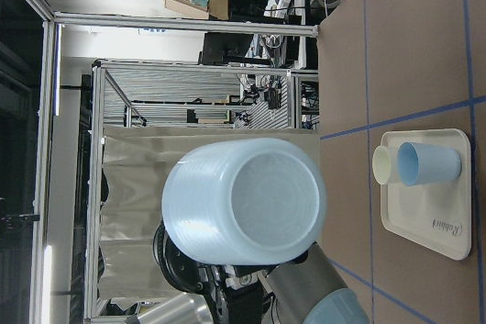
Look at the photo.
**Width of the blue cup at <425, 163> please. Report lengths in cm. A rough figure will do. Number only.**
6

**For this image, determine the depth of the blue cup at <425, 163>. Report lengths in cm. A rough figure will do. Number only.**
69

